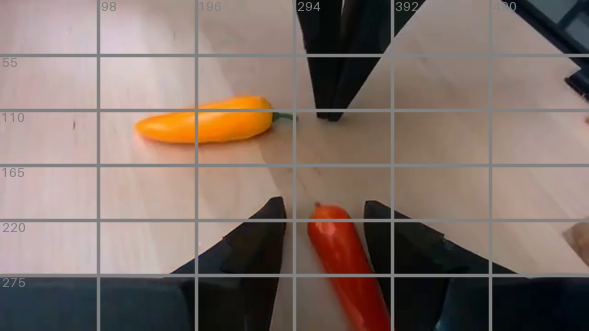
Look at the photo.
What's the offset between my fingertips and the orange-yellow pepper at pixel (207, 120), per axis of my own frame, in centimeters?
4.4 to the left, 3.4 up, 1.5 forward
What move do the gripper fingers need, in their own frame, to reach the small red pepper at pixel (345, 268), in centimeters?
0.6 to the right, 0.7 down, 1.8 back
